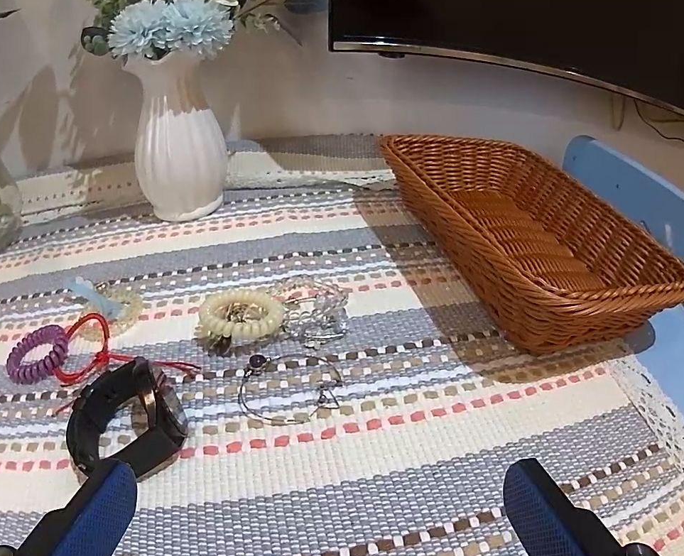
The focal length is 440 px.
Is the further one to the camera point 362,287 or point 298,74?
point 298,74

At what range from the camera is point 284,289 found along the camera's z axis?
330 millimetres

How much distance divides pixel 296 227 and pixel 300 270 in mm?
74

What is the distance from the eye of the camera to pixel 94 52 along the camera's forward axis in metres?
0.328

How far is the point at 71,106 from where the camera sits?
44.0 centimetres

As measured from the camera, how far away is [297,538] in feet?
0.567

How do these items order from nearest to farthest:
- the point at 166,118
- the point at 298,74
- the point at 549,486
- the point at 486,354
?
1. the point at 549,486
2. the point at 486,354
3. the point at 166,118
4. the point at 298,74

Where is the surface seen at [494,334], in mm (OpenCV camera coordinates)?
(108, 38, 295)

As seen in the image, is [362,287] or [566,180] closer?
[362,287]

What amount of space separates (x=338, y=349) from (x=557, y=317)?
0.138 m

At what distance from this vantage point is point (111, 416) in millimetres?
220

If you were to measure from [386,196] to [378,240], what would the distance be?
0.100 m

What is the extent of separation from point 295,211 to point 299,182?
65 millimetres

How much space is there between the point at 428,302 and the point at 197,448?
7.63 inches

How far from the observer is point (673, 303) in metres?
0.244

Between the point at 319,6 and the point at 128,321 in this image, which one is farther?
the point at 319,6

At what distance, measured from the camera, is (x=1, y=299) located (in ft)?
1.044

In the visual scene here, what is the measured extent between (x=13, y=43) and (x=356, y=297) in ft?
1.694

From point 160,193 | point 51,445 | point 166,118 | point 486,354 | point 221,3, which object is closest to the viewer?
point 51,445

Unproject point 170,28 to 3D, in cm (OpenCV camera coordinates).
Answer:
(-13.8, -21.5, 30.5)

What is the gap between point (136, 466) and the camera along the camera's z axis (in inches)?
7.17

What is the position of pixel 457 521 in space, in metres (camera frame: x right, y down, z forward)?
(0.057, 0.114, 0.181)

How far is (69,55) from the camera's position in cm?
40.3
